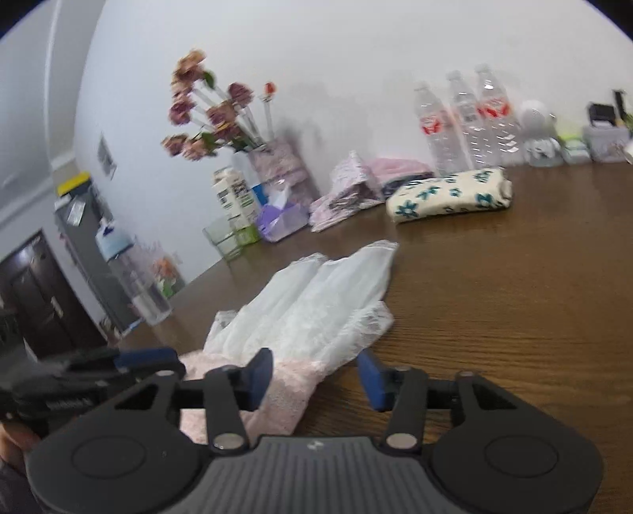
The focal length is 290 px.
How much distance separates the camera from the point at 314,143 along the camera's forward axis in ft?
2.58

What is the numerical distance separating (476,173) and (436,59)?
0.34 m

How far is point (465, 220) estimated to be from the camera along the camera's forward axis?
353 mm

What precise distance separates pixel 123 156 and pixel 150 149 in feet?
1.51

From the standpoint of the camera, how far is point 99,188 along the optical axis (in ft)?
6.99

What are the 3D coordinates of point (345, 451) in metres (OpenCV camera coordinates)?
(0.005, 0.032, 0.050)

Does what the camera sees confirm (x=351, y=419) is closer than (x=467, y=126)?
Yes

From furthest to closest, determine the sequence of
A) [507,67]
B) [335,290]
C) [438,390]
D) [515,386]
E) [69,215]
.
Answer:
[69,215], [507,67], [335,290], [515,386], [438,390]

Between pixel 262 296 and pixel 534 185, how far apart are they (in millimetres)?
447

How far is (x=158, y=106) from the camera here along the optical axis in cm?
108.9

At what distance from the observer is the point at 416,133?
60.4 cm

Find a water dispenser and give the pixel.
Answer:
[131, 277]

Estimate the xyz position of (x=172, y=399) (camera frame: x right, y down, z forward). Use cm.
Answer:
(-4.1, 3.2, 7.1)

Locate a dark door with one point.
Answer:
(36, 293)

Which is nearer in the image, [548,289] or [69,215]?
[548,289]

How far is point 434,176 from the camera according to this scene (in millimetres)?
632

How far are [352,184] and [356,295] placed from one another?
1.234ft

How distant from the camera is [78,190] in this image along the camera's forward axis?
211.7 cm

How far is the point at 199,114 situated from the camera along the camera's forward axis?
2.809 ft
